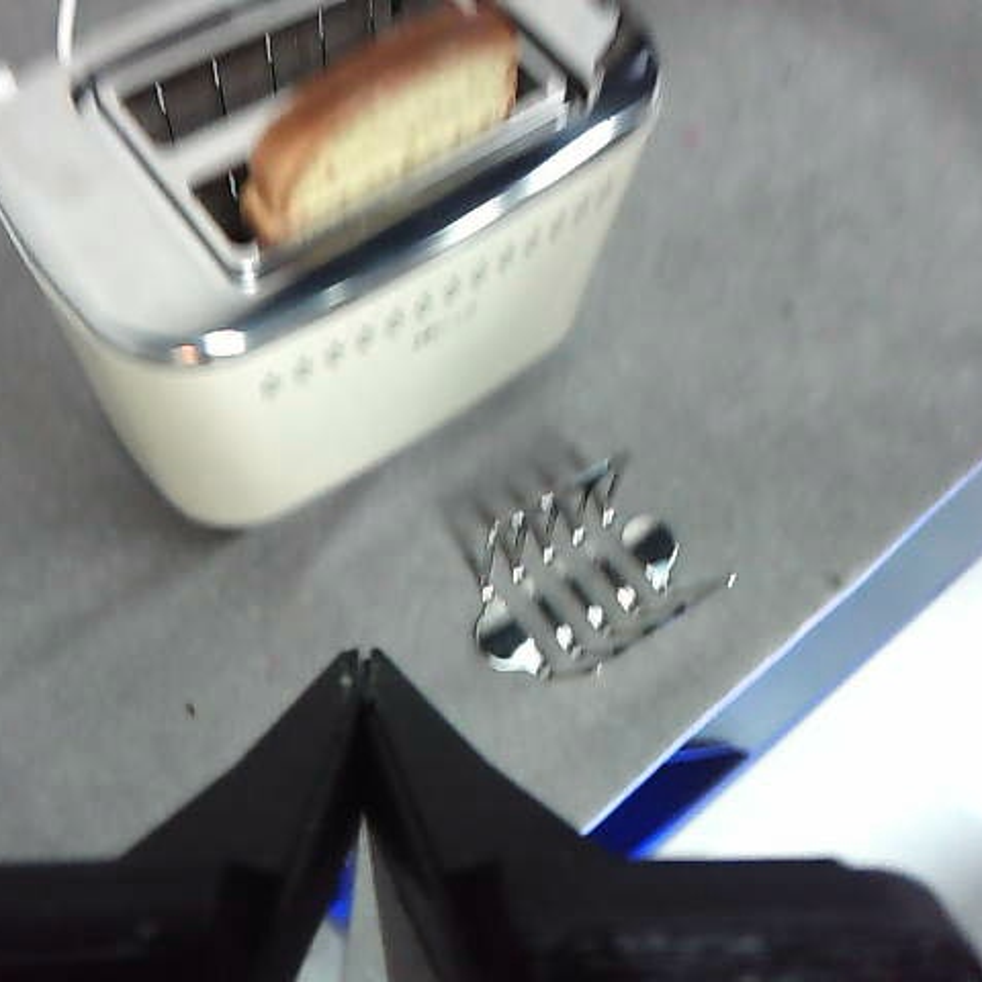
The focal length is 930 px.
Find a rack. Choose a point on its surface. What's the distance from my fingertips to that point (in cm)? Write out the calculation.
Where the fingertips would meet: at (360, 679), depth ≈ 13.3 cm
Rack: at (579, 582), depth ≈ 46.2 cm
Ahead = object depth − fingertip depth = 46.2 − 13.3 = 32.9 cm
Right of the fingertips ≈ 10.9 cm
Down from the fingertips ≈ 1.8 cm
Distance = √(ahead² + right² + down²) = √(32.9² + 10.9² + 1.8²) = 34.7 cm
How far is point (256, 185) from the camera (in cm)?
30.8
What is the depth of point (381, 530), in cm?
47.0
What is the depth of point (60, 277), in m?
0.31
